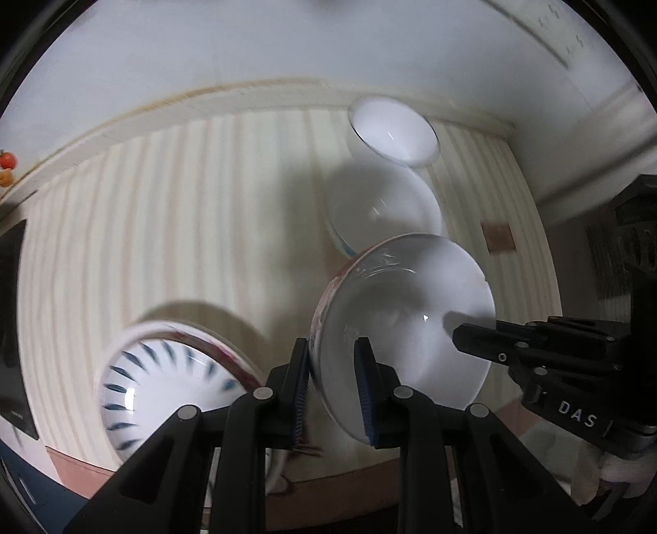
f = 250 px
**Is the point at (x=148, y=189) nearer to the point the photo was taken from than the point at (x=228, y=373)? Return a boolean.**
false

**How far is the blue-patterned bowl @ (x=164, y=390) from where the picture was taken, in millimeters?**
The camera is 190 mm from the blue-patterned bowl @ (x=164, y=390).

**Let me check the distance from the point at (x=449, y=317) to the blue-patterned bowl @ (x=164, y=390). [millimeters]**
approx 267 mm

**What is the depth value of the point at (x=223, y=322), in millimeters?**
It's 257 mm away.

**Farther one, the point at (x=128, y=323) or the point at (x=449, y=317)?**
I think the point at (x=128, y=323).

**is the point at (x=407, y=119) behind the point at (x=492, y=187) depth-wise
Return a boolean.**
false

